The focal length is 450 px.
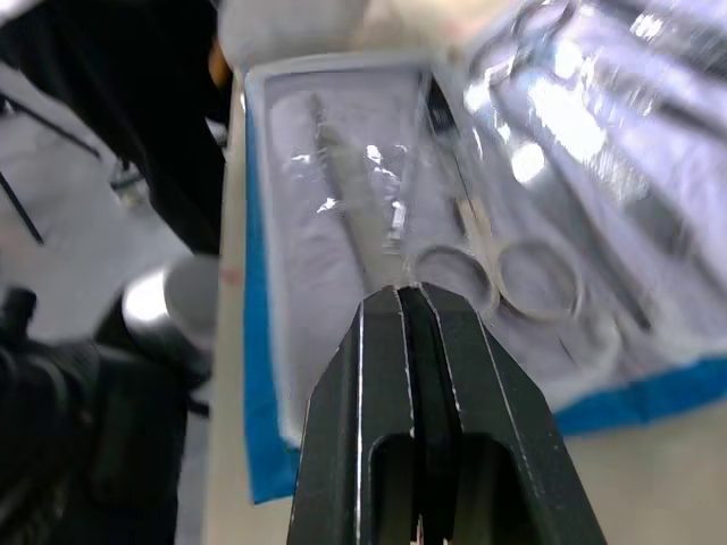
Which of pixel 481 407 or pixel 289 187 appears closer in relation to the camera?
pixel 481 407

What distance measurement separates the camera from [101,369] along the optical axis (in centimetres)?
25.9

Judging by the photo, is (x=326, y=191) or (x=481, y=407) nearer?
(x=481, y=407)

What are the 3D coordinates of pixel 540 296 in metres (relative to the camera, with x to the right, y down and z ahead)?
(0.045, 0.007, 0.113)

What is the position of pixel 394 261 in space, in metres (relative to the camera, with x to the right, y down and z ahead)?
(0.008, -0.002, 0.120)

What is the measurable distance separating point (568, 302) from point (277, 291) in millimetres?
74

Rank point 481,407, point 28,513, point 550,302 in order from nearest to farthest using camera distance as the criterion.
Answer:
point 481,407
point 550,302
point 28,513

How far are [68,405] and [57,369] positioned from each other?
24 mm

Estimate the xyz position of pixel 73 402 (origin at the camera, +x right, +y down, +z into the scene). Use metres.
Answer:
(-0.153, 0.070, 0.234)

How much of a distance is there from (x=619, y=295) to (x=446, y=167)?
64mm

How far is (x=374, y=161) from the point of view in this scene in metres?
0.144

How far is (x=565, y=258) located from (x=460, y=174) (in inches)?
1.69

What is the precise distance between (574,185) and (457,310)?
79 mm

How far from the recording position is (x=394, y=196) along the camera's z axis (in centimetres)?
13.4

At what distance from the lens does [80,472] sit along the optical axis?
22.0cm

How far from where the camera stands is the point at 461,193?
137mm

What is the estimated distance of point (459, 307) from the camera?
7.7 cm

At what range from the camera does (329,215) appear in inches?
5.10

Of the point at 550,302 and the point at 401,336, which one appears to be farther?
the point at 550,302

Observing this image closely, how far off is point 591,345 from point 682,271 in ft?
0.103

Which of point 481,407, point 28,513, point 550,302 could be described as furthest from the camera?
point 28,513

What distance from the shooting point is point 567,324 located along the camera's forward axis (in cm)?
10.8

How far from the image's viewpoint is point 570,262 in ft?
0.385
